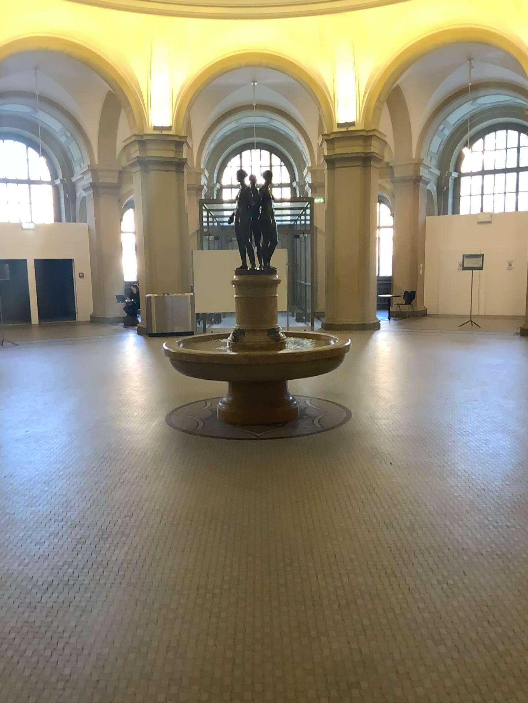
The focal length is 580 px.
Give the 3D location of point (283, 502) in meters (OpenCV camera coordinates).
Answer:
(0.13, 1.05, 3.87)

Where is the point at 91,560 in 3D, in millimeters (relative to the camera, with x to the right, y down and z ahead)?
(-924, 1164, 3137)

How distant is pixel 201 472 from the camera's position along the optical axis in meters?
4.46

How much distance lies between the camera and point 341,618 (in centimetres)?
258

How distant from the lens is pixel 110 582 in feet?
9.57

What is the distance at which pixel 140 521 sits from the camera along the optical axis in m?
3.60

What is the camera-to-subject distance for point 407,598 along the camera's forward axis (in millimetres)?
2725

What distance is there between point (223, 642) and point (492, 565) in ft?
4.85

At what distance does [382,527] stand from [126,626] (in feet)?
5.26

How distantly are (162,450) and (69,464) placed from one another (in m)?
0.77

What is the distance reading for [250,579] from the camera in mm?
2910

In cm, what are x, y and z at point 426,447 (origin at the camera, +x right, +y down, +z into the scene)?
(135, 86, 484)

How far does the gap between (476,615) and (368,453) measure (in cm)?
223

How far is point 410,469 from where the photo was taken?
439 cm

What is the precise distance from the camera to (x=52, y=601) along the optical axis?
2.76 meters

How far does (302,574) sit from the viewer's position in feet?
9.69
